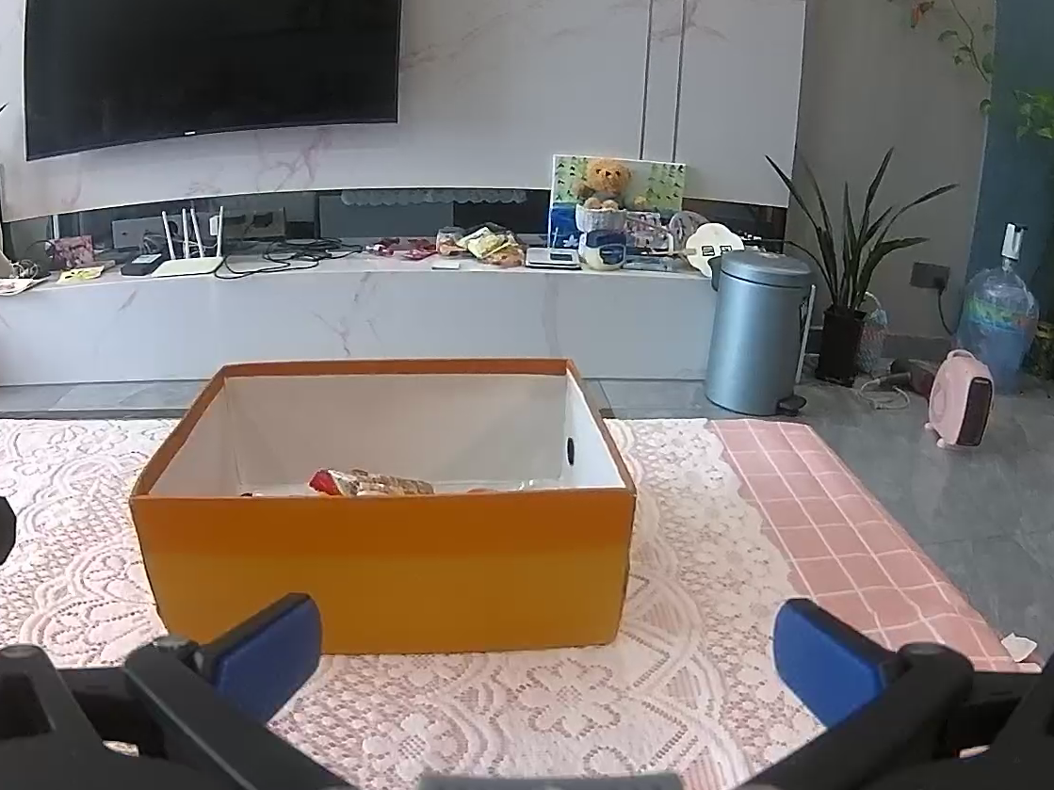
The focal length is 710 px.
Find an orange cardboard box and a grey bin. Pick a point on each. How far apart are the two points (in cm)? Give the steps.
Orange cardboard box: at (382, 564), depth ≈ 38.9 cm
Grey bin: at (754, 329), depth ≈ 170.5 cm
Offset across the image ≈ 68.9 cm
Depth offset = 170.5 - 38.9 = 131.6 cm
Total distance = √(offset across the image² + depth offset²) = √(68.9² + 131.6²) = 148.5 cm
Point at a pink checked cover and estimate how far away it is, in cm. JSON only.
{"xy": [825, 517], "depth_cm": 59.4}
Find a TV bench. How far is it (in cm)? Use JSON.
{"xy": [335, 329], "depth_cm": 182.5}
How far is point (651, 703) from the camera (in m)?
0.40
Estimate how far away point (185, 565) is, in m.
0.37
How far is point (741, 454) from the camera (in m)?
0.70
